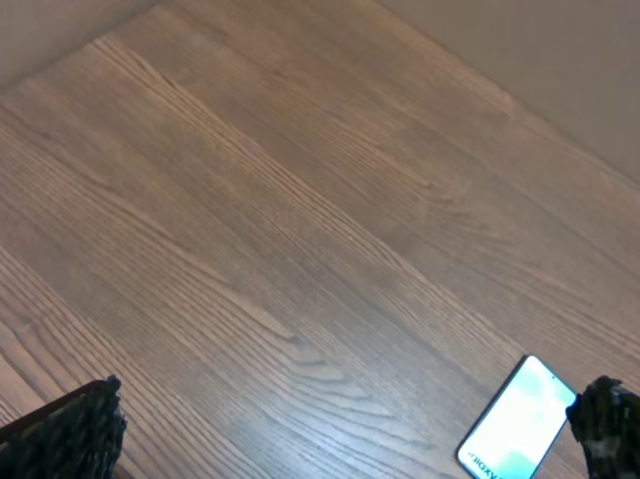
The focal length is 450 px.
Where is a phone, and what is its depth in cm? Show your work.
Location: (509, 439)
Opposite edges: (489, 407), (547, 449)
Size in pixels = √((547 - 489)² + (449 - 407)²) = 72 px
Actual size ≈ 7.8 cm
Distance from the camera = focal length · actual size / size in pixels = 450 · 7.8 / 72 = 48.8 cm
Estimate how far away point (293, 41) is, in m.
0.668
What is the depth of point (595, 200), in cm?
66.6
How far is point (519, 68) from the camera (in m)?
0.693
